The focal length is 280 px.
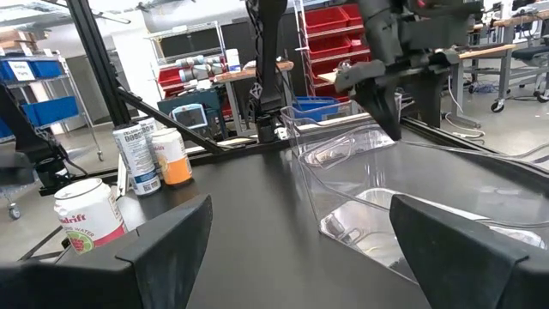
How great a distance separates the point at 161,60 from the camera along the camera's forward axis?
2.833m

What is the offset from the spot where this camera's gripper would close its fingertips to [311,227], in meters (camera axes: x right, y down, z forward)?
(0.039, 0.081, 0.280)

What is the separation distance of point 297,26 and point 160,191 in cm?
263.4

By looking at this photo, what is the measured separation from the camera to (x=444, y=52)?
1.146 ft

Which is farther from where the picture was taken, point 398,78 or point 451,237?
point 398,78

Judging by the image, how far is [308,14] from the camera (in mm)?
2616

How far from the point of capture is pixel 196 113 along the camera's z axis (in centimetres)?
225.1

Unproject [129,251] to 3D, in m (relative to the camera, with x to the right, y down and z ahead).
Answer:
(-0.033, 0.022, 0.063)

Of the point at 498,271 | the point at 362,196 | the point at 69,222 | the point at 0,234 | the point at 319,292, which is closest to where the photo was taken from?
the point at 498,271

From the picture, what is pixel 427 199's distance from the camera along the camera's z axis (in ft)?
1.329

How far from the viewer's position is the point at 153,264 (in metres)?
0.066

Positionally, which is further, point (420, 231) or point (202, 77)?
point (202, 77)

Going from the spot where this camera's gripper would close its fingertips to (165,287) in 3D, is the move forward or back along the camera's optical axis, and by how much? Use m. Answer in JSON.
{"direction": "back", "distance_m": 0.037}

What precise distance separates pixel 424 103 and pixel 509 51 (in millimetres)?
2644

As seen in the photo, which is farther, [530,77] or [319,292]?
[530,77]

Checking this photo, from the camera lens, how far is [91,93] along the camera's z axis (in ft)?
12.228

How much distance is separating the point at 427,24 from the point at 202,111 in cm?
212.2

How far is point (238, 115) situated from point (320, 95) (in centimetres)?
79.2

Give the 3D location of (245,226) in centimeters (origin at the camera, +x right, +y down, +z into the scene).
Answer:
(-4.6, 10.5, 42.2)

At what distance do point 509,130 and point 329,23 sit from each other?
175.5cm

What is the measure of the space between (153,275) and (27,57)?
11.322 feet

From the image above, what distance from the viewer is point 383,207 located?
1.213 ft

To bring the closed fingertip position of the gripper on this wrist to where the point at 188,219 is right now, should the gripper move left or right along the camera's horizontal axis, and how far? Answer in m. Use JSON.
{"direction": "left", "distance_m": 0.037}

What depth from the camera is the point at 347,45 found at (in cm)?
261.0

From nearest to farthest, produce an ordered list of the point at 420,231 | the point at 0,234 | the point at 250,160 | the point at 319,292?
the point at 420,231 < the point at 319,292 < the point at 250,160 < the point at 0,234

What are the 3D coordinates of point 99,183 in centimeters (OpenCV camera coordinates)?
(-23.1, 3.5, 36.3)

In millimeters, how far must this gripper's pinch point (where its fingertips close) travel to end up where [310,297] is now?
216
